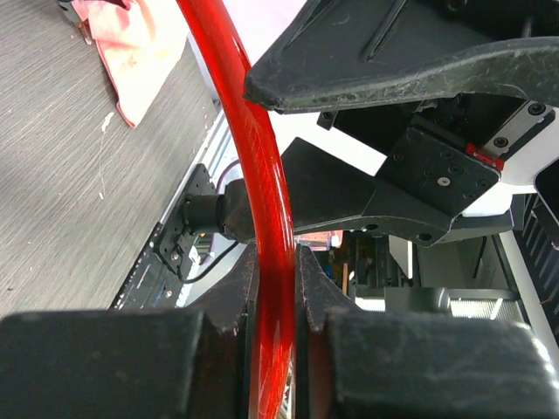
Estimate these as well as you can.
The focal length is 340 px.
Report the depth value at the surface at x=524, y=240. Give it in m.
Approximately 3.435 m.
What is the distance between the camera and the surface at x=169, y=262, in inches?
I'd say 19.9 in.
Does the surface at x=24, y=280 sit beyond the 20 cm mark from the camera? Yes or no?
Yes.
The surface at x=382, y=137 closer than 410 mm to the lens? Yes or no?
Yes.
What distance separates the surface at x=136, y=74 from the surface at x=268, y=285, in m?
Somewhere around 0.414 m.
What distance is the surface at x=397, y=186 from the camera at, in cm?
Looks like 19.3 cm.
